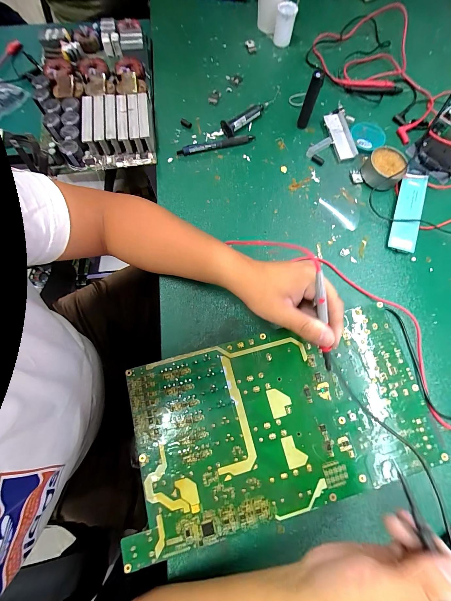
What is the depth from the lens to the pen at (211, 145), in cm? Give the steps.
Edge pixels: (177, 152), (254, 137)
True size parallel to the image plane ≈ 13.9 cm
Size in the image = sqrt((254 - 177)^2 + (152 - 137)^2) = 78 px
Focal length ≈ 250 px
Distance = focal length * true size / size in the image = 250 * 13.9 / 78 = 44.6 cm
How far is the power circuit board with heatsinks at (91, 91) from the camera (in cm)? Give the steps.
Edge pixels: (103, 18), (103, 169)
True size parallel to the image plane ≈ 27.4 cm
Size in the image = 169 - 18 = 151 px
Distance = focal length * true size / size in the image = 250 * 27.4 / 151 = 45.4 cm
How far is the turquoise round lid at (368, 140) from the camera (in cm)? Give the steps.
Edge pixels: (352, 136), (385, 136)
True size parallel to the image plane ≈ 6.1 cm
Size in the image = 385 - 352 = 33 px
Distance = focal length * true size / size in the image = 250 * 6.1 / 33 = 46.2 cm
